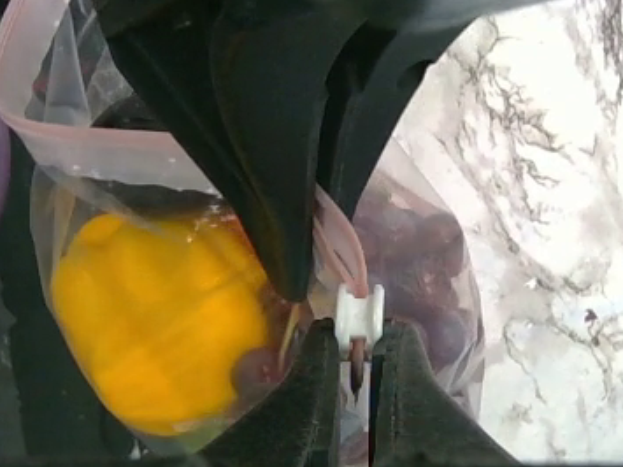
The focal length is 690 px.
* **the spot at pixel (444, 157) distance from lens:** 48cm.
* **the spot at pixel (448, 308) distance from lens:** 25cm.
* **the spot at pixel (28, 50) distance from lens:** 22cm.
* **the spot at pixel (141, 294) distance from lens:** 25cm.
